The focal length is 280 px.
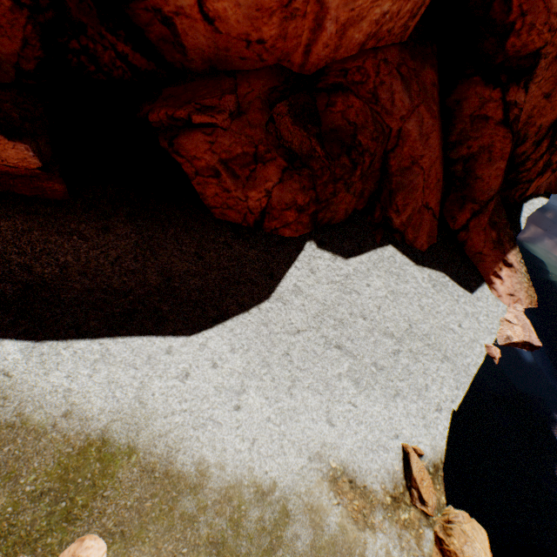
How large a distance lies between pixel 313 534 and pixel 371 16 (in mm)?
15156

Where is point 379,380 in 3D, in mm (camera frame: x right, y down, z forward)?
(3189, 3244, 8836)

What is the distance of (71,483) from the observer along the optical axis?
5.36m

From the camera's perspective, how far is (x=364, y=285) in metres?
9.96

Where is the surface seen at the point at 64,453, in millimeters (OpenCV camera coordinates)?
(-4264, 3500, 5559)

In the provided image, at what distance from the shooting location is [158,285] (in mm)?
7906

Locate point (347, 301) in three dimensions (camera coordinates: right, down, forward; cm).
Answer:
(236, 79, 950)

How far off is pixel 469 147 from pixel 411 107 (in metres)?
4.90

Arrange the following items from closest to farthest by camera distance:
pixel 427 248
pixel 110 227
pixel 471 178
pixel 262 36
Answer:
pixel 110 227 < pixel 262 36 < pixel 427 248 < pixel 471 178

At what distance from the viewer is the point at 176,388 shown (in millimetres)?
6691

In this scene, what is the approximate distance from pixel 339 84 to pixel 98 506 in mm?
13498

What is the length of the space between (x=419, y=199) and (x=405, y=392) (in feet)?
25.1

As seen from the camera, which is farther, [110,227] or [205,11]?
[205,11]

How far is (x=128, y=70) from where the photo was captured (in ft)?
33.3

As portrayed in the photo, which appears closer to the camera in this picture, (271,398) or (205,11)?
(271,398)

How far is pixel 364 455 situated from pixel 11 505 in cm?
761

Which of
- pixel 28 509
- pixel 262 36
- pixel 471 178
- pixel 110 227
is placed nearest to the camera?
pixel 28 509

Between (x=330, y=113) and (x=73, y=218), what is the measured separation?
8.85 metres

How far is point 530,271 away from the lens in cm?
1684

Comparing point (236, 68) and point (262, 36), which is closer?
point (262, 36)

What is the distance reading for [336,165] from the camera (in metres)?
9.52

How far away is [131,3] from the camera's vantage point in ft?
32.6

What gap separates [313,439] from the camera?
283 inches
